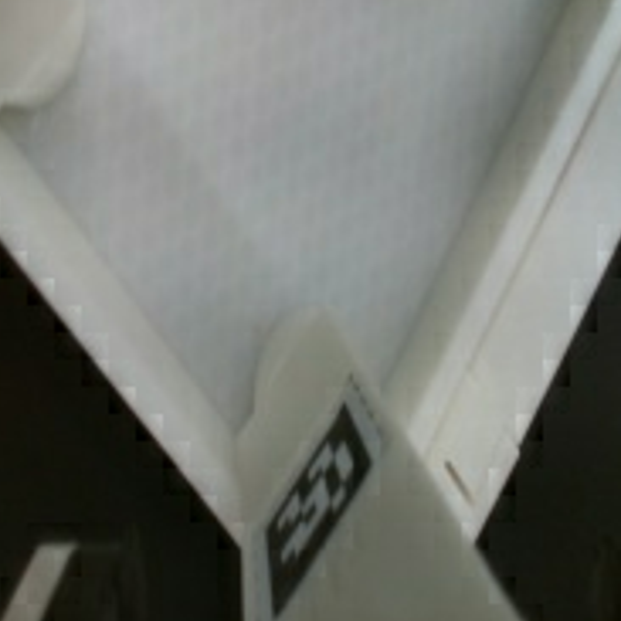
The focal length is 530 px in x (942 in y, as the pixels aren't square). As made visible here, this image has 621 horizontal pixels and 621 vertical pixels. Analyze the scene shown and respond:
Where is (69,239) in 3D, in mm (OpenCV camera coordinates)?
(-64, -11, 146)

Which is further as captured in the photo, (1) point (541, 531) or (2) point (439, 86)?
(1) point (541, 531)

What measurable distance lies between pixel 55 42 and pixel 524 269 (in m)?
0.127

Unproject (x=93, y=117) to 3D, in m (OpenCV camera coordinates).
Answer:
(-0.061, -0.031, 0.154)

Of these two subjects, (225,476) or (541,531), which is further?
(541,531)

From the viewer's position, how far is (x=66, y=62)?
14.5 cm

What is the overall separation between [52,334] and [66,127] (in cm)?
3.4

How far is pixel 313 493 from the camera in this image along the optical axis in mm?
96

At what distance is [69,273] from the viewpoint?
0.134 meters

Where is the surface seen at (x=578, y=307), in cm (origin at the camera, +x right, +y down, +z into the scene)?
(7.8, -0.1, 15.4)

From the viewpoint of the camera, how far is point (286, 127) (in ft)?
0.531

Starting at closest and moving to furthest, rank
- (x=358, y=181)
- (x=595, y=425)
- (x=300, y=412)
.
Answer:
(x=300, y=412), (x=358, y=181), (x=595, y=425)

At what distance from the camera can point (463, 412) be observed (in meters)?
0.152

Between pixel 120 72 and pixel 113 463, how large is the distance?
65 mm

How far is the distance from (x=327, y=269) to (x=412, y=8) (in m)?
0.052

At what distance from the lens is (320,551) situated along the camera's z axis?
84mm

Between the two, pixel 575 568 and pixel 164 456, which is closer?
pixel 164 456

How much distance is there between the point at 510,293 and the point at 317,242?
58mm

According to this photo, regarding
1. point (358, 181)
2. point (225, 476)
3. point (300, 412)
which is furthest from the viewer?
point (358, 181)

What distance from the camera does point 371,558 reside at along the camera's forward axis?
7.5cm

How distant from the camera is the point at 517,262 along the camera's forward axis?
0.150m

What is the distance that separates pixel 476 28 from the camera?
167 millimetres

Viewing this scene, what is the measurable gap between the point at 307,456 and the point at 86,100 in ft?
0.305
